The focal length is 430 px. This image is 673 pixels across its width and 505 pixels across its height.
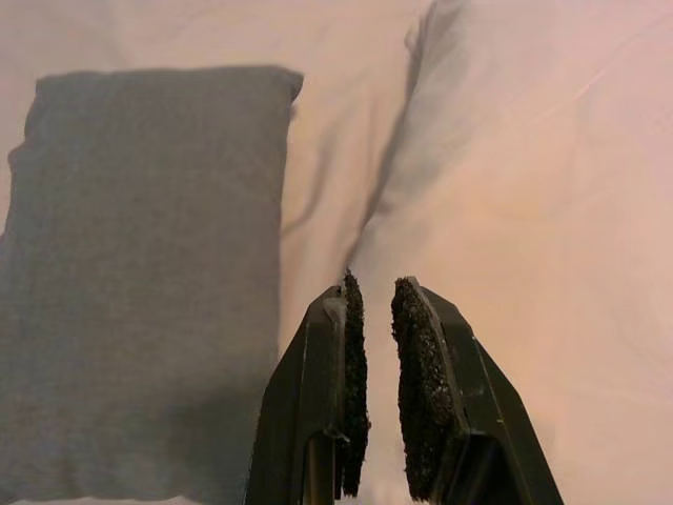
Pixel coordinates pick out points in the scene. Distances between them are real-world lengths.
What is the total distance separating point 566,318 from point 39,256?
34.0 cm

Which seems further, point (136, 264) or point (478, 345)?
point (136, 264)

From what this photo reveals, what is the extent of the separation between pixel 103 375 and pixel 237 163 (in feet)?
0.594

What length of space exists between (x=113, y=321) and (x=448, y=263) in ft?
0.717

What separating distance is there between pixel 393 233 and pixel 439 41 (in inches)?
8.53

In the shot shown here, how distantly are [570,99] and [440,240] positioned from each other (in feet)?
0.484

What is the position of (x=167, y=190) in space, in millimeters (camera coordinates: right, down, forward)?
(-126, -43, 313)

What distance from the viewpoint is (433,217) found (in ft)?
0.976

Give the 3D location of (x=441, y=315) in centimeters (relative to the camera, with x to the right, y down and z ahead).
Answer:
(2.2, 1.4, 9.1)

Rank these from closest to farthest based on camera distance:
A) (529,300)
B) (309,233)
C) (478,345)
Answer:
(478,345)
(529,300)
(309,233)

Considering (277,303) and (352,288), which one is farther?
(277,303)

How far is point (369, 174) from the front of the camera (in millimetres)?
474

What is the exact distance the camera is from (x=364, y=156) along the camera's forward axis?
1.595ft

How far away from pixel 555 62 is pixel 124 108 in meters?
0.349

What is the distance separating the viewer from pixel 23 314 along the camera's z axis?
272 mm

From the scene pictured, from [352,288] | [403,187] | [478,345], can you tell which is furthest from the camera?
[403,187]

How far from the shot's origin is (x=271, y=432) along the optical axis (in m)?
0.068

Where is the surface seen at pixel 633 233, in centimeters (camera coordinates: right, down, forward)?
(18.2, -1.0, 26.2)

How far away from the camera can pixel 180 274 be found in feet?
0.950

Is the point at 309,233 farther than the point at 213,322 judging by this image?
Yes

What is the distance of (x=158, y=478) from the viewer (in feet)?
0.851

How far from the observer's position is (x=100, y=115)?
0.349 metres

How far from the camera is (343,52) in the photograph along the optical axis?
57.6 cm
